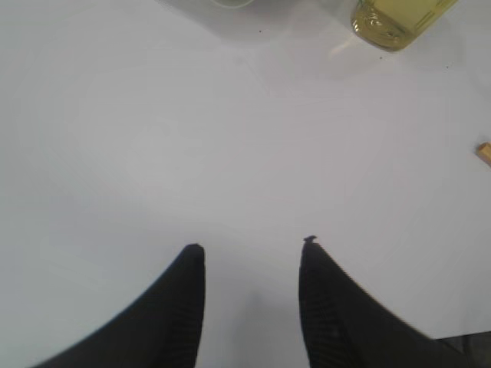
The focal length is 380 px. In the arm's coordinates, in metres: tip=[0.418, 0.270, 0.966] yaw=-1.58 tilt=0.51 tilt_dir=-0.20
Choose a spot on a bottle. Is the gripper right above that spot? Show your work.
Bottle: at (389, 23)
Going straight down, the gripper lands at: (223, 239)
Gap right in the picture ≈ 0.141 m
Gap up in the picture ≈ 0.188 m
Picture right, in the arm's axes = (cos(yaw), sin(yaw)) = (cos(-1.58), sin(-1.58)) = (-0.009, -1.000)
Picture up, in the arm's axes = (-sin(yaw), cos(yaw)) = (1.000, -0.009)
Move = gap right * picture right + gap up * picture up = 0.141 * (-0.009, -1.000) + 0.188 * (1.000, -0.009) = (0.187, -0.143) m
Target = tip + move = (0.418, 0.270) + (0.187, -0.143) = (0.605, 0.127) m
Length of the move = sqrt(0.187^2 + (-0.143)^2) = 0.235 m
Lined up (within 0.02 m)? 0.235 >= 0.02, so no
